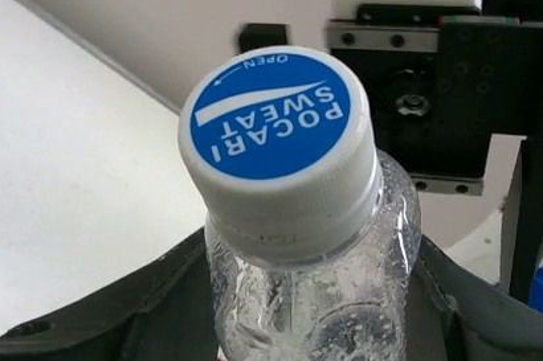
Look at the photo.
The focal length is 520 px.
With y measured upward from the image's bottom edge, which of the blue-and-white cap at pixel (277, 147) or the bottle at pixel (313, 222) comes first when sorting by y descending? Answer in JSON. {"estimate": "the blue-and-white cap"}
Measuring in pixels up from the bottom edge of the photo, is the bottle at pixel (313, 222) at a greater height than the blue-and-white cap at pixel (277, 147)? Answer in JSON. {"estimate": "no"}
